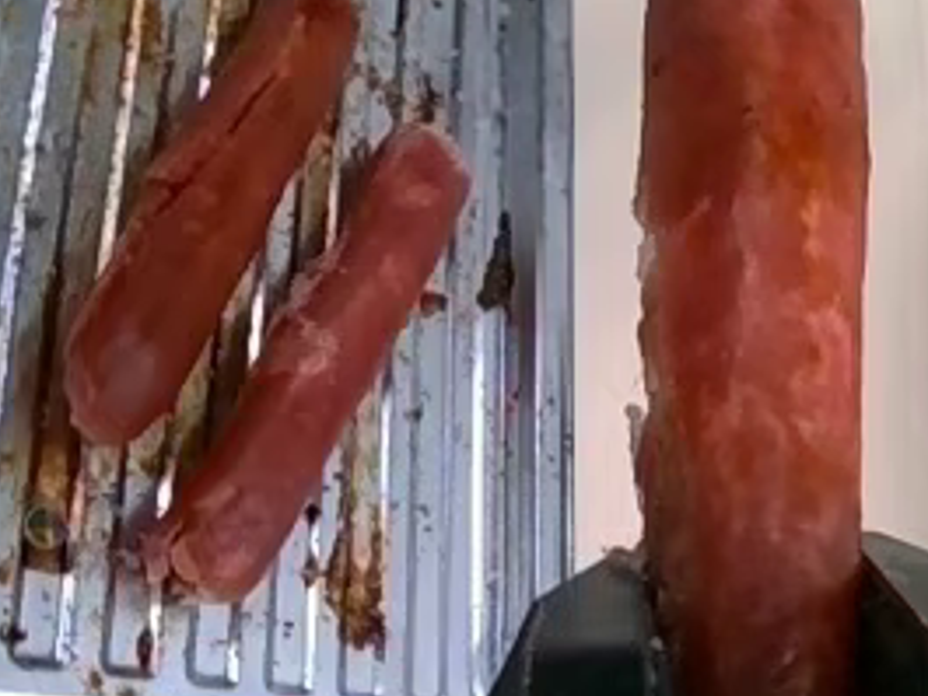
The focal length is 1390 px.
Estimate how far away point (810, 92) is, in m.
0.096
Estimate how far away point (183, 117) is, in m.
0.217
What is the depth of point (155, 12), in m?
0.219
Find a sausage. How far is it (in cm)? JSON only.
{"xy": [215, 180], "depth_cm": 20.1}
